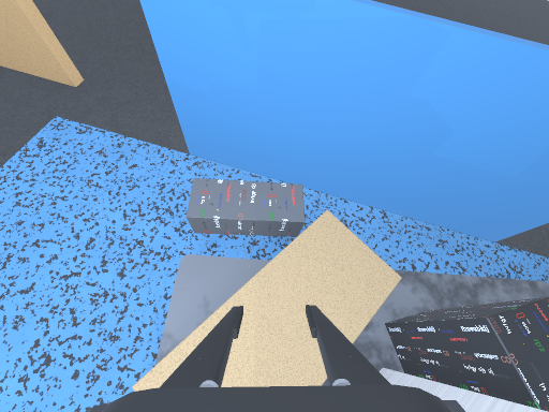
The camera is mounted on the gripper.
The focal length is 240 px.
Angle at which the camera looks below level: 62°
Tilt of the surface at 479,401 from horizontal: 90°
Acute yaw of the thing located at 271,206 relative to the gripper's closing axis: 1°
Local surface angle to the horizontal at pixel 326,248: 0°
